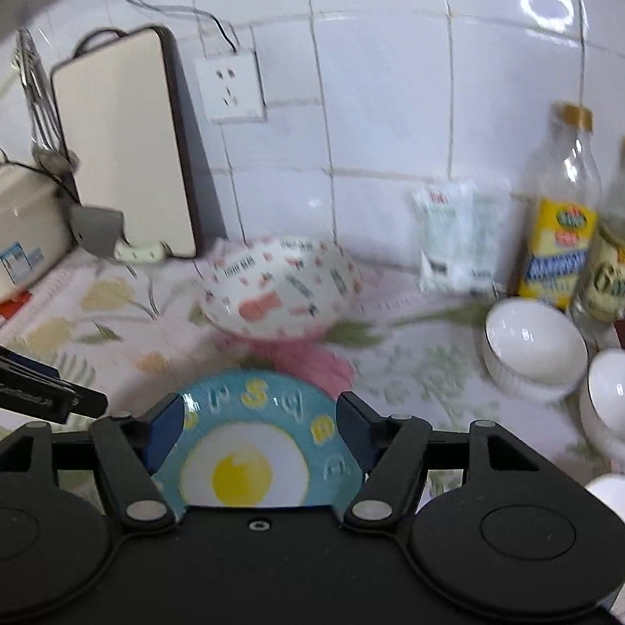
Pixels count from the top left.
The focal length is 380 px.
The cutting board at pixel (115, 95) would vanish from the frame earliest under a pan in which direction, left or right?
right
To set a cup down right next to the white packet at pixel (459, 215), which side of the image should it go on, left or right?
right
